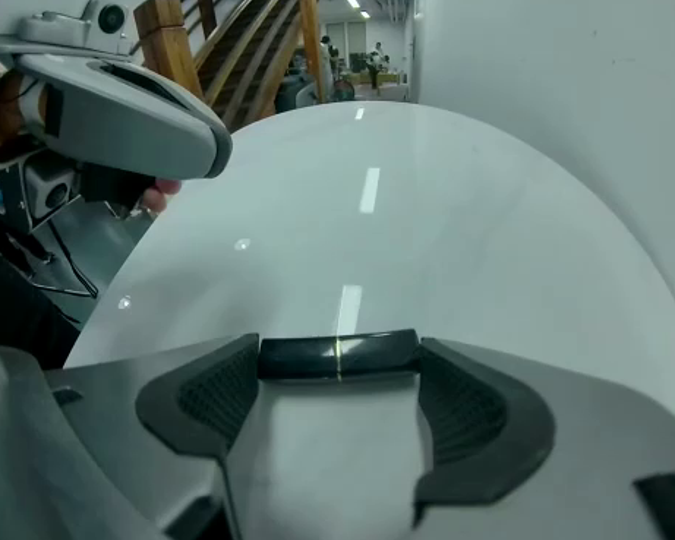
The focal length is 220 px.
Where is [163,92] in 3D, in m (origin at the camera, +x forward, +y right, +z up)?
(0.076, -0.094, 0.089)

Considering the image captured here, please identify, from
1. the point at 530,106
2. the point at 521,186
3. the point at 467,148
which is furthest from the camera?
the point at 530,106

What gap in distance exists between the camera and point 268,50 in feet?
4.348

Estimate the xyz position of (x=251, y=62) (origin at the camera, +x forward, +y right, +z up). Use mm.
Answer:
(1039, -599, 1371)

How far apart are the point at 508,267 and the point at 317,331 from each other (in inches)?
5.78

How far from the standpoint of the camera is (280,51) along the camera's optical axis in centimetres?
135.6

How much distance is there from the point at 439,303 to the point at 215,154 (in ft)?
0.488

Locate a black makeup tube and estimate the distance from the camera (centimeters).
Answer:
(337, 354), 9.9 centimeters

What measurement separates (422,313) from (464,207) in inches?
4.82

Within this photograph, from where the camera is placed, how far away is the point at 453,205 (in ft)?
0.626

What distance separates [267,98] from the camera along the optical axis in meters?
1.441

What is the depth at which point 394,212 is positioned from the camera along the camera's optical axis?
0.191m

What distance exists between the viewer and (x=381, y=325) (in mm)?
132

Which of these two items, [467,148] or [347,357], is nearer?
[347,357]

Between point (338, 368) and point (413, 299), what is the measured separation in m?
0.069

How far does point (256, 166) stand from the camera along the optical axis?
0.273 meters

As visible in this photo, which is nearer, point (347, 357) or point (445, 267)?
point (347, 357)

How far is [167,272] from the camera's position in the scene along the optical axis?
16.9cm
